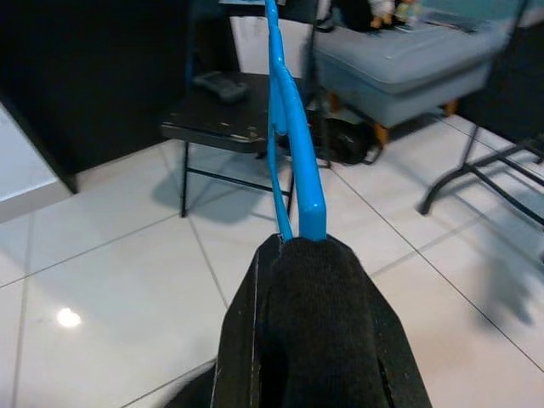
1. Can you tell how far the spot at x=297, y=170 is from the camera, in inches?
3.2 in.
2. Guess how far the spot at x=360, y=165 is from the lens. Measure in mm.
1301 mm.
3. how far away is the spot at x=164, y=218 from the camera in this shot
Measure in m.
1.222 m.
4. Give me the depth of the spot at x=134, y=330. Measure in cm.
93.4 cm.
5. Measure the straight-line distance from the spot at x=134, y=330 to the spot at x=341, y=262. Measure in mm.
1008 mm.
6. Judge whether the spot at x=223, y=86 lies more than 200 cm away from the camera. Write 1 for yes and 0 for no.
0
